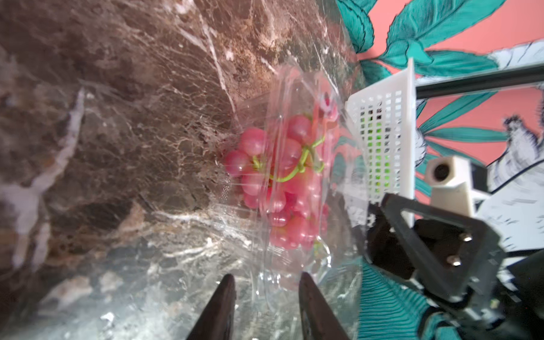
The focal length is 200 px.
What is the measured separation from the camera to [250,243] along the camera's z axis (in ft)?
0.59

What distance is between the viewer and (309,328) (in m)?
0.08

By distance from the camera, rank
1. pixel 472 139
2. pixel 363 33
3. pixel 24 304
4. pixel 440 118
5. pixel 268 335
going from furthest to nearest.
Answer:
pixel 440 118, pixel 472 139, pixel 363 33, pixel 268 335, pixel 24 304

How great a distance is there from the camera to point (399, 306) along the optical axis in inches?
22.07

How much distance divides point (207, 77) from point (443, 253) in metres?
0.21

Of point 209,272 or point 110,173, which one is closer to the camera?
point 110,173

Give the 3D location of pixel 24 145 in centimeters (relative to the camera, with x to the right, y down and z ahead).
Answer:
(-9.4, -0.9, 7.3)

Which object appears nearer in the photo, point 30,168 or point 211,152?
point 30,168

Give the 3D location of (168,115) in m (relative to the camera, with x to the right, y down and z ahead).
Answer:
(-0.062, -0.030, 0.118)

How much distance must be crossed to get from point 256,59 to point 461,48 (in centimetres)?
55.1

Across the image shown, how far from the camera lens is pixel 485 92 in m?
0.54

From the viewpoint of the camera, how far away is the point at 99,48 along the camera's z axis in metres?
0.09

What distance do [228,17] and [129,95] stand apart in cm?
9.9

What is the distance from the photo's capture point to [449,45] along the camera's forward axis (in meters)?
0.47

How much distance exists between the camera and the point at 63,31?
8.1 cm

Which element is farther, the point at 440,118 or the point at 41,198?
the point at 440,118

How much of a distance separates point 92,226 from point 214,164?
75 mm

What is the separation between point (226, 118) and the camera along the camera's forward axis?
154 mm

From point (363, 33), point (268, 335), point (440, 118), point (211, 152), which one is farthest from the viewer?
point (440, 118)

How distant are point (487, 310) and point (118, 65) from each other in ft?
0.97

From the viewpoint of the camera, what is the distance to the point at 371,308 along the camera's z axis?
595 mm

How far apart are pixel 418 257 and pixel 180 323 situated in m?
0.17

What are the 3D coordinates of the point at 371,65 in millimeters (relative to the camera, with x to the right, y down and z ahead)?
(264, -262, 550)
